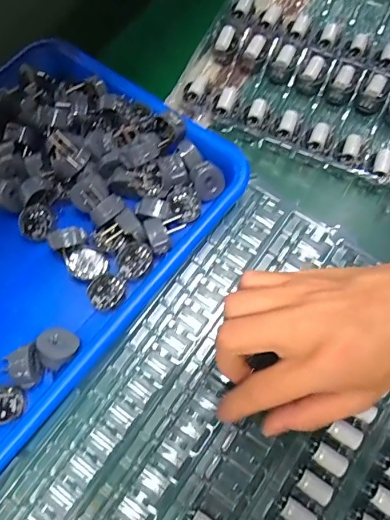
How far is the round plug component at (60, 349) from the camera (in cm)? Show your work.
Edges: (75, 334), (43, 366)
Physical size ~ 3.1 cm
Size in the image = sqrt((75 - 43)**2 + (366 - 334)**2) = 45 px
Focal length ~ 410 px
Depth = focal length * physical size / size in the image = 410 * 3.1 / 45 = 28.2 cm
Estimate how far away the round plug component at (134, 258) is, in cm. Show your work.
Edges: (134, 241), (134, 280)
Physical size ~ 2.9 cm
Size in the image = 280 - 241 = 39 px
Depth = focal length * physical size / size in the image = 410 * 2.9 / 39 = 30.5 cm
